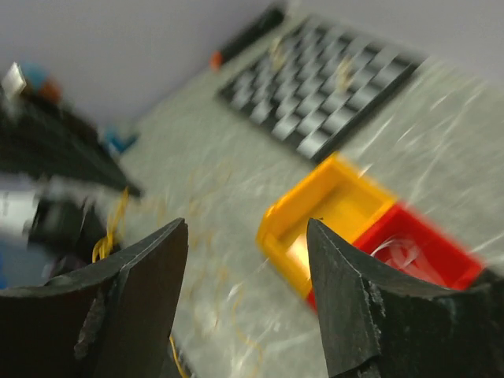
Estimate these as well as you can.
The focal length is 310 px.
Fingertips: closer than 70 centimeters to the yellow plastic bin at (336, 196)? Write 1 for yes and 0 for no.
1
